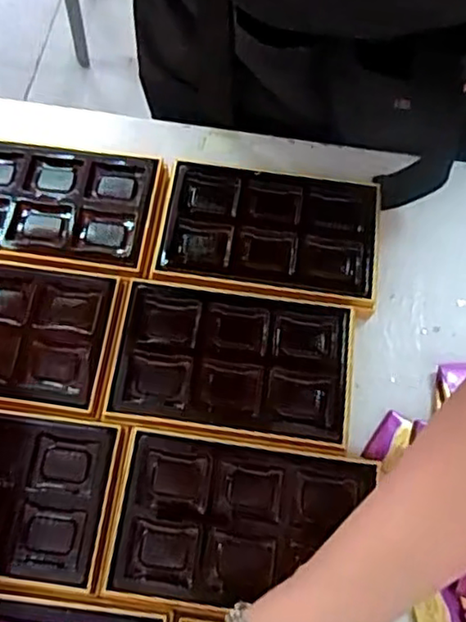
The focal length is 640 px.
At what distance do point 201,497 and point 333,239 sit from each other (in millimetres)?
211

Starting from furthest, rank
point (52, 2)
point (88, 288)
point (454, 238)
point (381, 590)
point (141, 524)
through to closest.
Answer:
point (52, 2), point (454, 238), point (88, 288), point (141, 524), point (381, 590)

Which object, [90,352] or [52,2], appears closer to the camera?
[90,352]

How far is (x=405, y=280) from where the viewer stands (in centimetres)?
51.4

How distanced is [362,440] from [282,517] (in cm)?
8.5

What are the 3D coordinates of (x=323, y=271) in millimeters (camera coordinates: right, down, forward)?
(68, -30, 481)

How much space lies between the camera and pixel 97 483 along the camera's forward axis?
1.384 ft

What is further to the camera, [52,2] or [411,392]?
[52,2]

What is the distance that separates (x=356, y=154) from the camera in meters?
0.55

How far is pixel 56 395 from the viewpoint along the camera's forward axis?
1.433 feet

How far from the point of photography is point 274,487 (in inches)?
16.94

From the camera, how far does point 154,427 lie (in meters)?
0.44

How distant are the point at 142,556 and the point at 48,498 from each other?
7.1cm

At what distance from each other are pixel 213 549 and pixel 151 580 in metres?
0.04

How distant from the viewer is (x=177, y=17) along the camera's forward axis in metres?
0.49

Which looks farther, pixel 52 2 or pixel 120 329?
pixel 52 2

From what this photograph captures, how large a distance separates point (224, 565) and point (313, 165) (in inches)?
12.78

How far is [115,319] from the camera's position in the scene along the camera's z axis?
461 millimetres

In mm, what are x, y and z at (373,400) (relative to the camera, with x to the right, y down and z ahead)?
(104, 65, 480)

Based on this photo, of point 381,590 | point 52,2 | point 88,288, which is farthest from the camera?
point 52,2

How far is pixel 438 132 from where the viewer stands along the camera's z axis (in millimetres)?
448

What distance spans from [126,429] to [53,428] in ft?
0.16

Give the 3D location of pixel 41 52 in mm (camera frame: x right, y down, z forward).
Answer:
(-467, -632, 1522)
